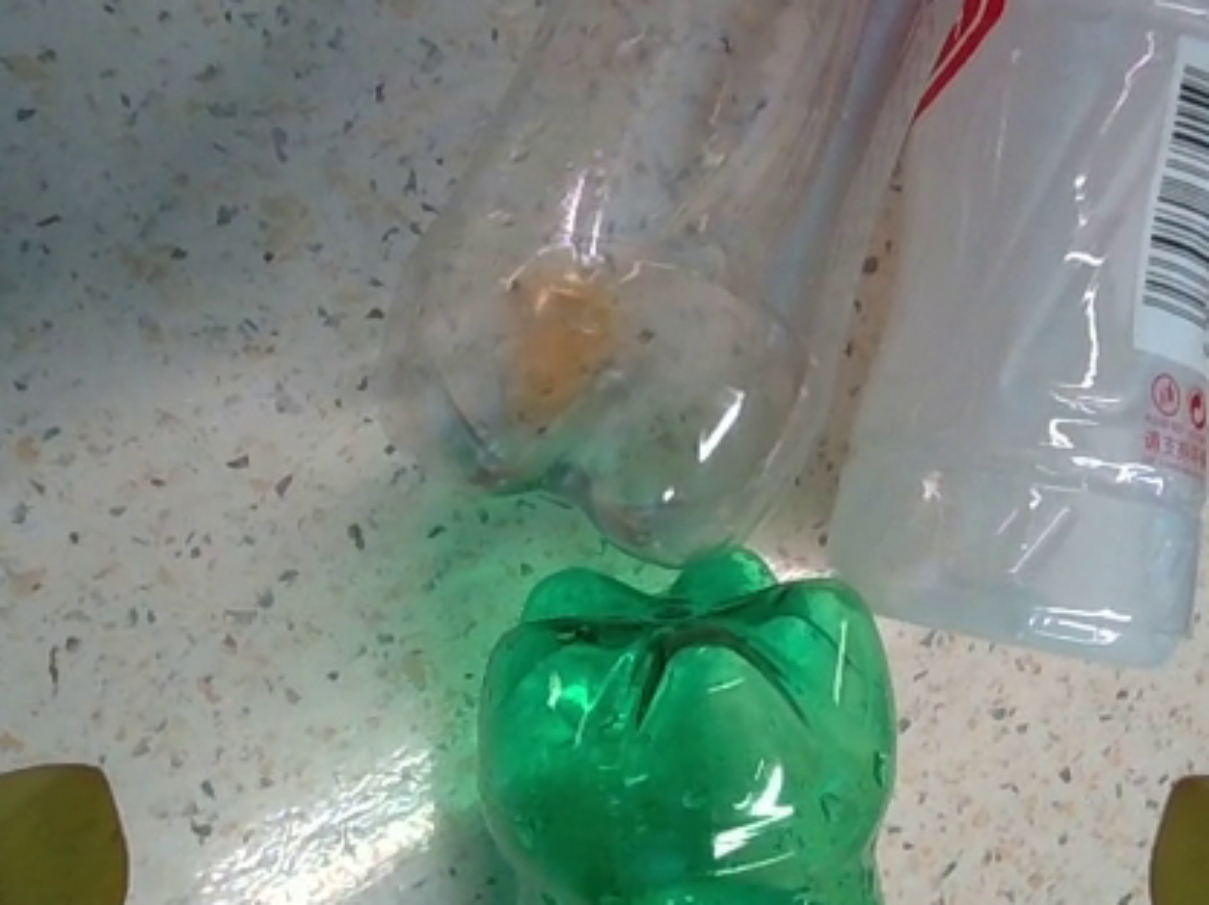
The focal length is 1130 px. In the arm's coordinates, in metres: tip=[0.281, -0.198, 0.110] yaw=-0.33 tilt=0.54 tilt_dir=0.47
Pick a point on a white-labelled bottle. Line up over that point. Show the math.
White-labelled bottle: pixel (1080, 279)
Spot straight below the gripper: (406, 579)
Offset right in the picture: about 0.086 m
Offset up in the picture: about 0.048 m
Picture right, in the arm's axes = (cos(yaw), sin(yaw)) = (cos(-0.33), sin(-0.33)) = (0.946, -0.324)
Picture up, in the arm's axes = (-sin(yaw), cos(yaw)) = (0.324, 0.946)
Move = offset right * picture right + offset up * picture up = 0.086 * (0.946, -0.324) + 0.048 * (0.324, 0.946) = (0.097, 0.018) m
New position = tip + move = (0.281, -0.198) + (0.097, 0.018) = (0.378, -0.180) m
Distance to move = sqrt(0.097^2 + 0.018^2) = 0.099 m
Already lined up (within 0.02 m)? 0.099 >= 0.02, so no
